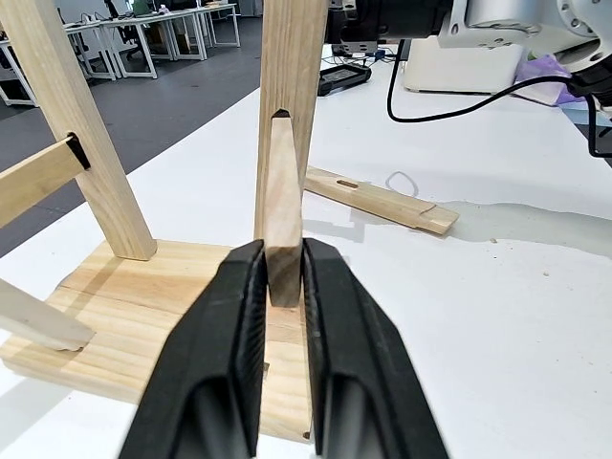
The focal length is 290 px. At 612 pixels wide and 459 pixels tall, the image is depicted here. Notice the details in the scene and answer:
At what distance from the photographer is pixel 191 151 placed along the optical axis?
0.558 meters

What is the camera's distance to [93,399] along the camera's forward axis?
0.214m

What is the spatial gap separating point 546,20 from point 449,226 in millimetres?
183

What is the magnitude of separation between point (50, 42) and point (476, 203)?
435mm

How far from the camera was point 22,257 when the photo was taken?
0.345 meters

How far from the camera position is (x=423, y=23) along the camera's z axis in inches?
8.87

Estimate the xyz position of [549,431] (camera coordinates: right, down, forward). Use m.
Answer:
(0.155, 0.120, 0.179)

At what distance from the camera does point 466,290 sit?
10.50 inches

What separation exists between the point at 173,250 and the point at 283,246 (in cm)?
25.6

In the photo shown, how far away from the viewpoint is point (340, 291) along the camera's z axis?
0.229 ft

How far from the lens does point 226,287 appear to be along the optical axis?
0.072 meters

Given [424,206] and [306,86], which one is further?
[424,206]

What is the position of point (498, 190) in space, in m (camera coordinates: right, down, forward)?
(0.265, -0.065, 0.389)

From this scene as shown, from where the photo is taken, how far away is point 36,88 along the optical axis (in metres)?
0.193

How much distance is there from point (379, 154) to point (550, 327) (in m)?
0.351

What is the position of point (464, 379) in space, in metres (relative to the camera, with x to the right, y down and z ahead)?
(0.117, 0.100, 0.208)

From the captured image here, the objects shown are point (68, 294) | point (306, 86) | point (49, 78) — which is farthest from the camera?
point (68, 294)

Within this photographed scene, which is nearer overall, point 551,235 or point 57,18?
point 57,18

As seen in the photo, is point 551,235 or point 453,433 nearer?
point 453,433

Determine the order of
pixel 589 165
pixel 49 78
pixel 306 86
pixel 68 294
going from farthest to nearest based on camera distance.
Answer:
pixel 589 165 → pixel 68 294 → pixel 49 78 → pixel 306 86

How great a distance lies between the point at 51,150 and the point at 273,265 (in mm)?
209

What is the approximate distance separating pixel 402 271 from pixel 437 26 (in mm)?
208

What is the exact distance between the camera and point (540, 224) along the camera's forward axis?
331 millimetres
